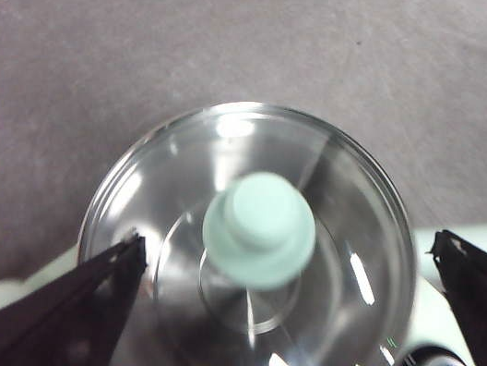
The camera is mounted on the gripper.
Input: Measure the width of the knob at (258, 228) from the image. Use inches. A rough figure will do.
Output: about 2 in
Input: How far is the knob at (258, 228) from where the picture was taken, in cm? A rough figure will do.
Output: about 16 cm
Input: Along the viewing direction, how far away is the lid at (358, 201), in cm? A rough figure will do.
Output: about 23 cm
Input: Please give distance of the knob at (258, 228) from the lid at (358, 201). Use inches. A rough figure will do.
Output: about 3 in
